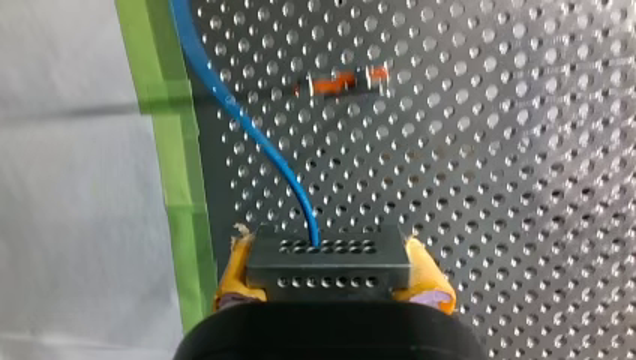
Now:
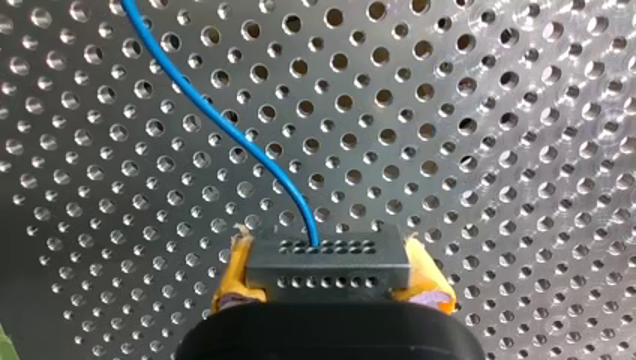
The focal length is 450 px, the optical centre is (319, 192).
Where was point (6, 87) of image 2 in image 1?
hidden
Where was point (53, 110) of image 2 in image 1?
hidden
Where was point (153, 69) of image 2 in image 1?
hidden
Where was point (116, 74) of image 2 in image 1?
hidden
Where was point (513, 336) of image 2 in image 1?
out of view
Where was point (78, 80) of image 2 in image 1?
hidden
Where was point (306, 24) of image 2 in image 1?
[455, 252]
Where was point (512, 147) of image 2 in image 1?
[591, 336]
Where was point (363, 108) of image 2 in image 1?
[489, 302]
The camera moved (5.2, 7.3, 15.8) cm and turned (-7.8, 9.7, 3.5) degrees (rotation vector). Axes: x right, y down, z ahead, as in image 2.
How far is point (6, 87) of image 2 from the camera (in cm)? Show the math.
Same point in image 1: hidden, so can't triangulate
Depth ≈ 23.4 cm
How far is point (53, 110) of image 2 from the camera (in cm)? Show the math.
Same point in image 1: hidden, so can't triangulate
Depth ≈ 23.7 cm
